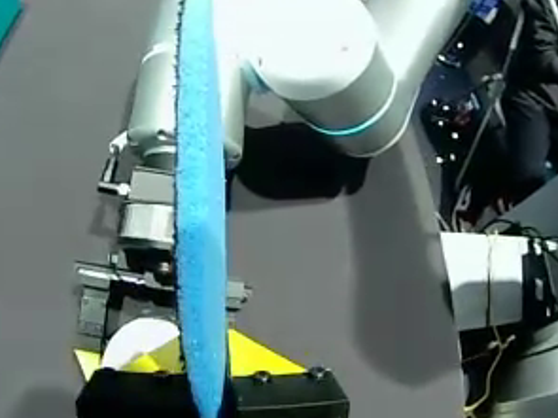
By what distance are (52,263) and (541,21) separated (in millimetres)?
1575

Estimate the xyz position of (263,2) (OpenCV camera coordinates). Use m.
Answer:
(-0.009, -0.164, 0.289)

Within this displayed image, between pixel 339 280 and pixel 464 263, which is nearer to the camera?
pixel 339 280

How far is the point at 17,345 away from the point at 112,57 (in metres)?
0.371

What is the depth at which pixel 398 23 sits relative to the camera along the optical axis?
0.323 metres

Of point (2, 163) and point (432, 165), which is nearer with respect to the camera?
point (2, 163)

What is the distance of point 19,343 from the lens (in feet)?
0.951

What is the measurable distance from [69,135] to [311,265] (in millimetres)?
303

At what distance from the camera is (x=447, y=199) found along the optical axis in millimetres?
1648

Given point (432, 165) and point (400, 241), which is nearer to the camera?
point (400, 241)

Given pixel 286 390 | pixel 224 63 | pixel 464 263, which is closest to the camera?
pixel 286 390

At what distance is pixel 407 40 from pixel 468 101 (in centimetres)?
190.6

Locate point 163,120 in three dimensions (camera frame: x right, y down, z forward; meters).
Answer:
(-0.084, -0.065, 0.279)

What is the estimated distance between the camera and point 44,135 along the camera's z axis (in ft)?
1.269

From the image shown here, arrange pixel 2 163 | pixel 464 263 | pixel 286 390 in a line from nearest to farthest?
pixel 286 390
pixel 2 163
pixel 464 263

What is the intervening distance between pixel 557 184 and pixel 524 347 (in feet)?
1.795

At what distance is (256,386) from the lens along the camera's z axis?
0.289 feet

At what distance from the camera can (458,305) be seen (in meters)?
0.733

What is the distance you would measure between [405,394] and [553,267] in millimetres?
744

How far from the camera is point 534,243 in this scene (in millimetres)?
880

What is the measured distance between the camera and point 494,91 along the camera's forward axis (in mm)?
1418

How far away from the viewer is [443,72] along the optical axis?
2097 millimetres

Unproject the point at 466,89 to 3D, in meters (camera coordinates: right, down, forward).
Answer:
(1.114, -0.673, 2.093)
